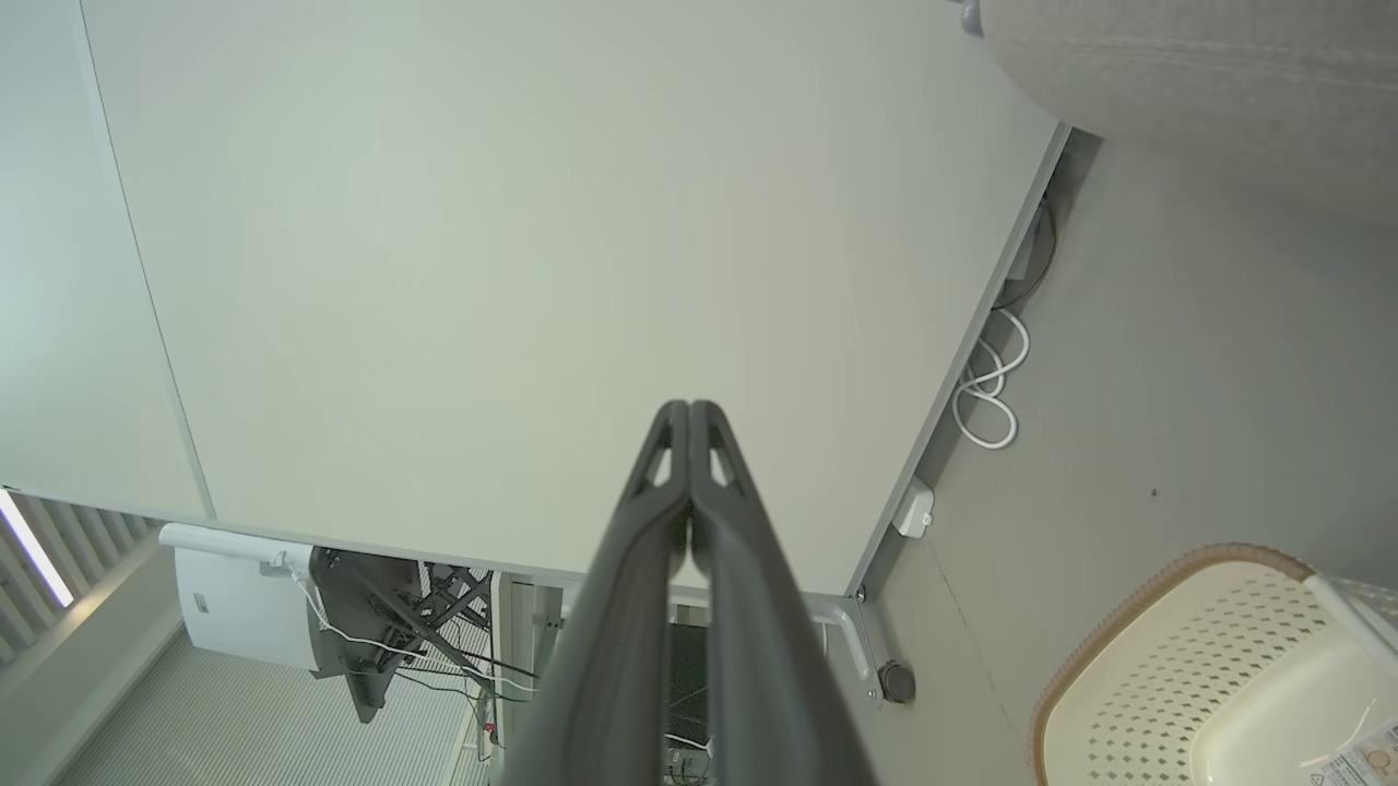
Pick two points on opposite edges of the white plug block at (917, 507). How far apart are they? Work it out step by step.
Actual size ≈ 9.5 cm
Edge pixels: (905, 536), (926, 487)
Size in the image = √((926 - 905)² + (536 - 487)²) = 53 px
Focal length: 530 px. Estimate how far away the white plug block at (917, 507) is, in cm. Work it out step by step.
Distance = focal length · actual size / size in the image = 530 · 9.5 / 53 = 95.0 cm
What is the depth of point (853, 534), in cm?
94.2
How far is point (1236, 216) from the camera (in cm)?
46.9
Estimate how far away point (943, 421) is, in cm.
91.9
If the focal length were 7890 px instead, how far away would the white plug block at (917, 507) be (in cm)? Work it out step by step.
Distance = focal length · actual size / size in the image = 7890 · 9.5 / 53 = 1414.2 cm
